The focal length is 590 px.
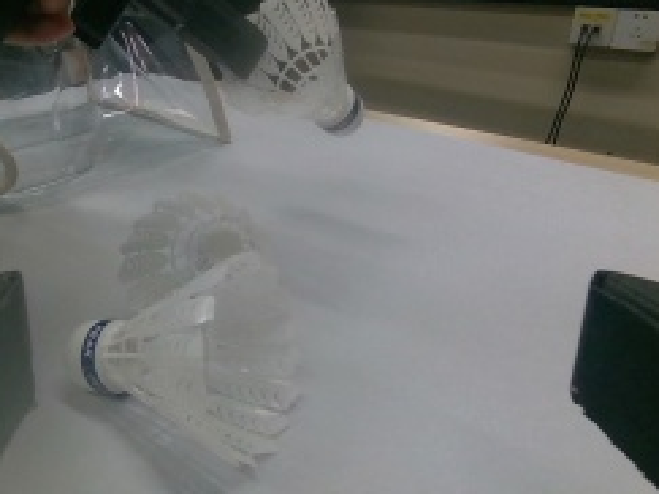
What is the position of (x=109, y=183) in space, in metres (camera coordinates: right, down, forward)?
(-0.148, -0.043, 0.383)

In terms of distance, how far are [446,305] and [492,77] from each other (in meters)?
1.477

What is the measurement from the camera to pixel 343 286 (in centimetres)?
28.0

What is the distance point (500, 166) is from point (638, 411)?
36.5 cm

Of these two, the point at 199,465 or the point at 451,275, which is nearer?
the point at 199,465

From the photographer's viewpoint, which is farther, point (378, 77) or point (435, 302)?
point (378, 77)

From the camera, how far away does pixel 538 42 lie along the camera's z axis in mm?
1528

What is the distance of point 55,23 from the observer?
0.795ft

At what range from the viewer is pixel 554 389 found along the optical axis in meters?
0.223

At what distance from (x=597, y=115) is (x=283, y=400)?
4.972ft

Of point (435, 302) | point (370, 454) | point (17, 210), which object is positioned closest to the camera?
point (370, 454)

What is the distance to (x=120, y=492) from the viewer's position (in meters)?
0.166

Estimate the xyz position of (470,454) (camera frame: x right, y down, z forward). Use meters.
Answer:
(0.044, 0.065, 0.192)

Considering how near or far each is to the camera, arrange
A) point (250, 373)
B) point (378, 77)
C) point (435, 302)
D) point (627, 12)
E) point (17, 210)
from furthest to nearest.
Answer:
point (378, 77) > point (627, 12) > point (17, 210) > point (435, 302) > point (250, 373)

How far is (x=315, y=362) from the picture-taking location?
22.8cm

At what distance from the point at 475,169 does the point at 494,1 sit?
4.248 feet

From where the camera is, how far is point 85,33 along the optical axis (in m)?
0.243

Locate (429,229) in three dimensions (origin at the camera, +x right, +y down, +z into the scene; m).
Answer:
(0.055, -0.010, 0.341)

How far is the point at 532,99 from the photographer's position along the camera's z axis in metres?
1.583

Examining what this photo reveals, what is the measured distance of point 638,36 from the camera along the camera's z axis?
1.407 m

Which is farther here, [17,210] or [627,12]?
[627,12]

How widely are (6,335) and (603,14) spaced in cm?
159.6

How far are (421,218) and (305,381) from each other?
0.162m
